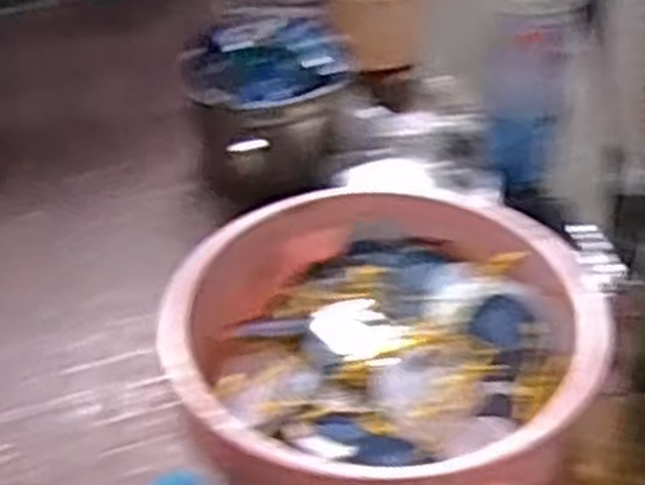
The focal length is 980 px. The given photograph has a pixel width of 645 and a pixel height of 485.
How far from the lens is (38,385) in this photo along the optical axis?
2.104 feet

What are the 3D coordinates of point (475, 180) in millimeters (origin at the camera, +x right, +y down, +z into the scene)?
(117, -47, 758)

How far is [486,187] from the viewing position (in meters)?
0.752

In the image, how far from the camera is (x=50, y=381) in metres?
0.645

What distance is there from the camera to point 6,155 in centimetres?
84.5

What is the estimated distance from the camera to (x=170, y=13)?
3.253 feet

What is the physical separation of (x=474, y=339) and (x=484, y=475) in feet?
0.314

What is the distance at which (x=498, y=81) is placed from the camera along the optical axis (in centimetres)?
81.3

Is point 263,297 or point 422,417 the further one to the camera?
point 263,297

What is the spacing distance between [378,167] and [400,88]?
0.187m

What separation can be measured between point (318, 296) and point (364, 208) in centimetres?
6.3

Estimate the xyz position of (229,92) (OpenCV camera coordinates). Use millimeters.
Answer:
(-72, -116, 765)

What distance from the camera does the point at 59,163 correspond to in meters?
0.856

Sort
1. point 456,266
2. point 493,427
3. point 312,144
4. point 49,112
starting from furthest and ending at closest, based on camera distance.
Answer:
point 49,112
point 312,144
point 456,266
point 493,427

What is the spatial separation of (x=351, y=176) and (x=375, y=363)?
274 mm

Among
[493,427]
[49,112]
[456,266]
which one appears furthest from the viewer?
[49,112]

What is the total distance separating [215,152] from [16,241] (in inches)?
6.97

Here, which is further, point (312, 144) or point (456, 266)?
point (312, 144)

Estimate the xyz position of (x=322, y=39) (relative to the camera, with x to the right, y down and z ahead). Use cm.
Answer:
(0.0, -16.4, 80.4)

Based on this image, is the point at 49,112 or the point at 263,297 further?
the point at 49,112

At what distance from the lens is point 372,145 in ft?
2.605

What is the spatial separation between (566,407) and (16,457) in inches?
13.44

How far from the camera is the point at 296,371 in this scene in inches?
20.74
